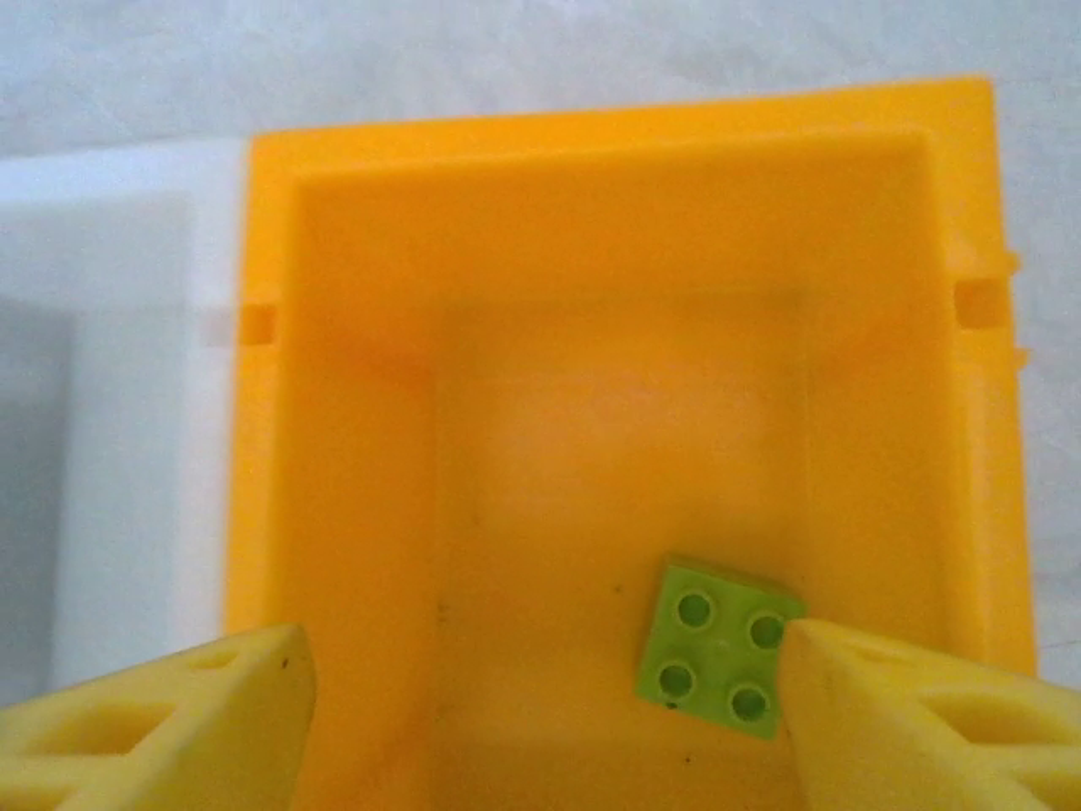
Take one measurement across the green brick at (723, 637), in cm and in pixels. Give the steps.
Actual size ≈ 3.3 cm
Opposite edges: (701, 717), (741, 576)
Apparent size = sqrt((741 - 701)^2 + (717 - 576)^2) = 147 px
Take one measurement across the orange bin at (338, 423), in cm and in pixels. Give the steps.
Actual size ≈ 11.9 cm
Opposite edges: (232, 495), (1018, 434)
Apparent size = sqrt((1018 - 232)^2 + (495 - 434)^2) = 788 px
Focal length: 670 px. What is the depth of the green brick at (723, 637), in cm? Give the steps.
Depth = focal length * actual size / apparent size = 670 * 3.3 / 147 = 15.0 cm
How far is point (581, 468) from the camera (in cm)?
17.5
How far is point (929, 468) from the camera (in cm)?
9.8
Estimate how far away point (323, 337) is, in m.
0.121
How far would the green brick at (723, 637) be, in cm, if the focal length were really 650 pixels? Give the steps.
Depth = focal length * actual size / apparent size = 650 * 3.3 / 147 = 14.6 cm
